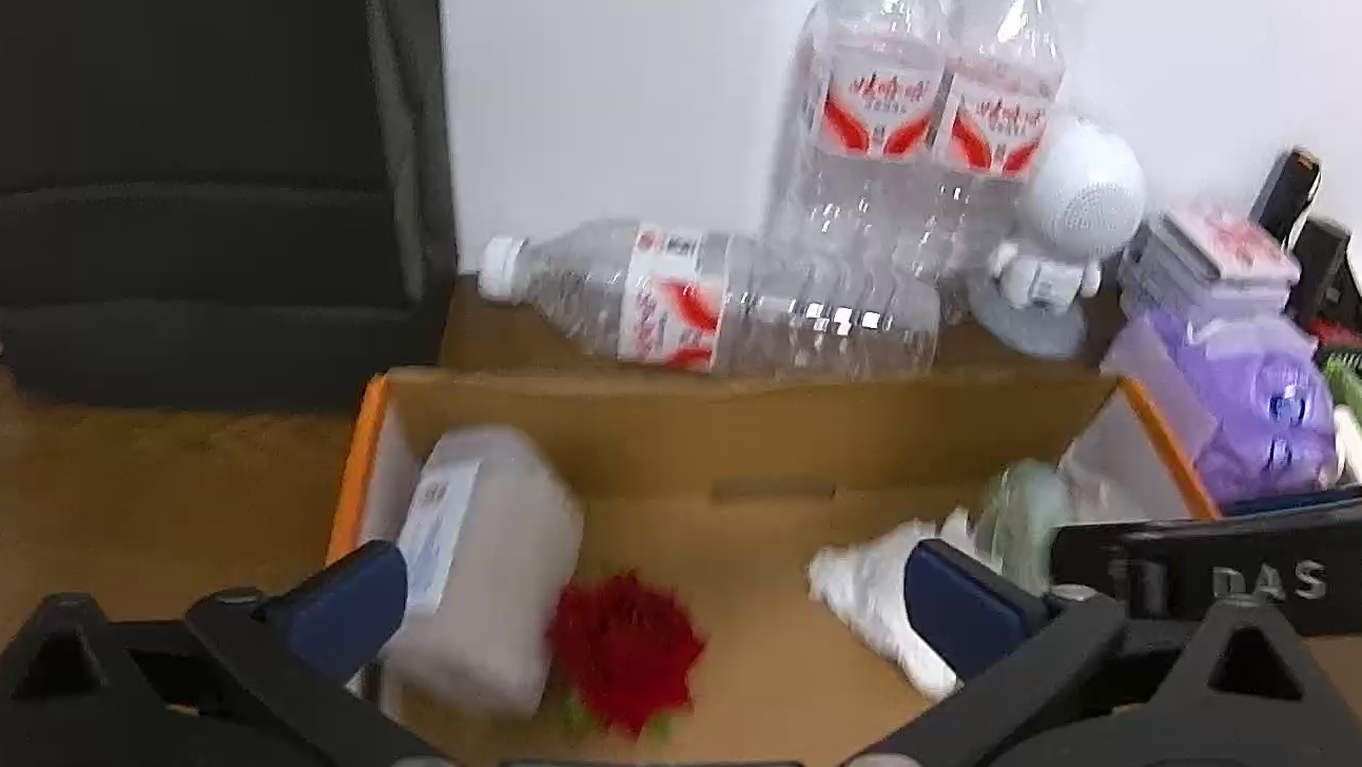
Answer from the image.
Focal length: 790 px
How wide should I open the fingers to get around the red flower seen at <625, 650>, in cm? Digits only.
5.0
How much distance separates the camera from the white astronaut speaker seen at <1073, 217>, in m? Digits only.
0.375
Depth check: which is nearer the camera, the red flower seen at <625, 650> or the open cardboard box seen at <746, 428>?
red flower
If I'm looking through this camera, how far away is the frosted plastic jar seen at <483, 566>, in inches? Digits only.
9.3
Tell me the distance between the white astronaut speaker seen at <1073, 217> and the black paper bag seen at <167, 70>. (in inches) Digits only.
16.8
